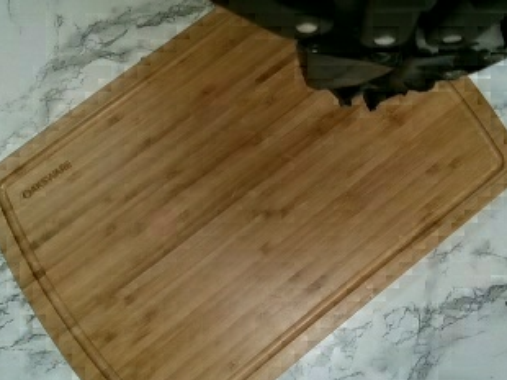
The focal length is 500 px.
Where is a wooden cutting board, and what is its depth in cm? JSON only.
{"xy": [242, 203], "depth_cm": 43.6}
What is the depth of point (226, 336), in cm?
41.8
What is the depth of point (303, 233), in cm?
43.0
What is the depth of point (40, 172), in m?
0.45
